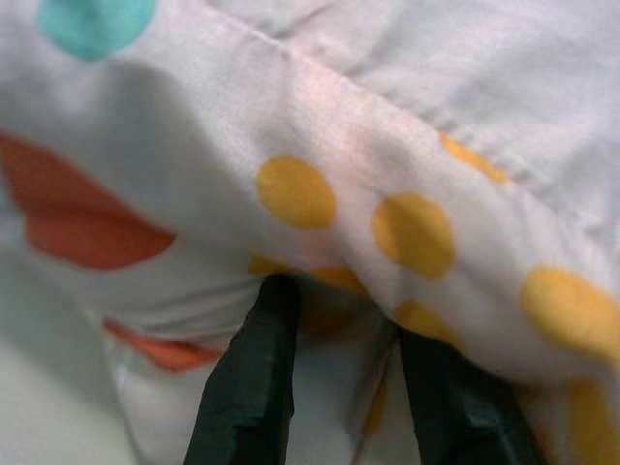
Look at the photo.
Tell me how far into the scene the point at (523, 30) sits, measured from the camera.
6.7 cm from the camera.
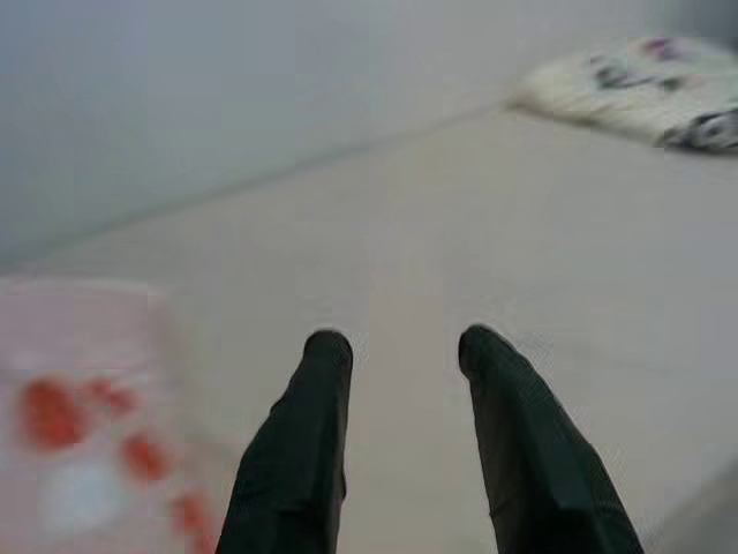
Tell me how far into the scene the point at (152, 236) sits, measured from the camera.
82.1 cm from the camera.
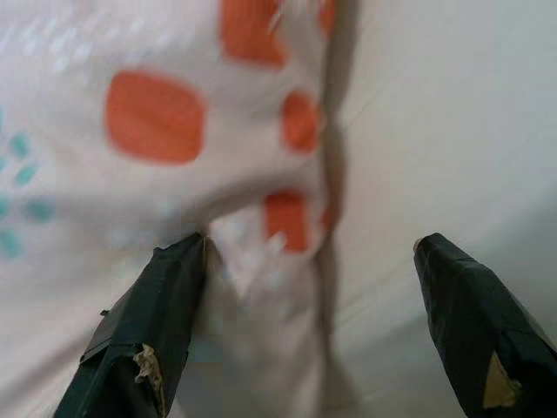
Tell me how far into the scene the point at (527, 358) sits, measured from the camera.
6.3 cm from the camera.
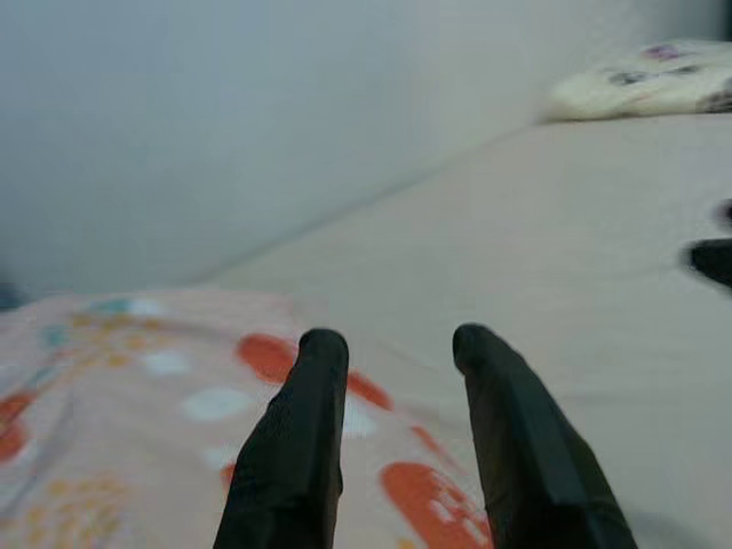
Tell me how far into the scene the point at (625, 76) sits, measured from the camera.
122.3 cm from the camera.
